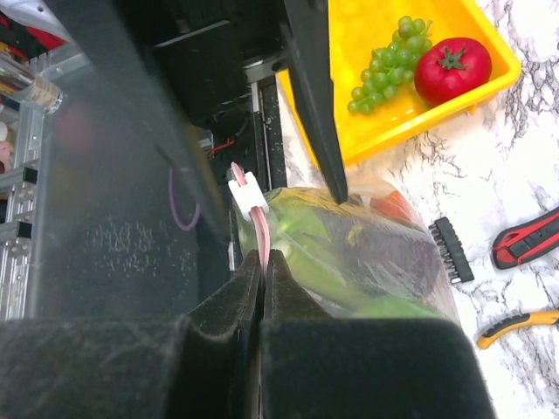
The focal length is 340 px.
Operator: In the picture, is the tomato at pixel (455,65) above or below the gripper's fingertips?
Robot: above
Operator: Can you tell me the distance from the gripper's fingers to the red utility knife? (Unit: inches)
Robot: 13.3in
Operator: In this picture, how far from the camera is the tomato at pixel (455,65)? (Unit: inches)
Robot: 15.0in
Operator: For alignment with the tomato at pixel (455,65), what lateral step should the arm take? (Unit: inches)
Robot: 8.0in right
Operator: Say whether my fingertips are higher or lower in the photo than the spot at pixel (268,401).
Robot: higher
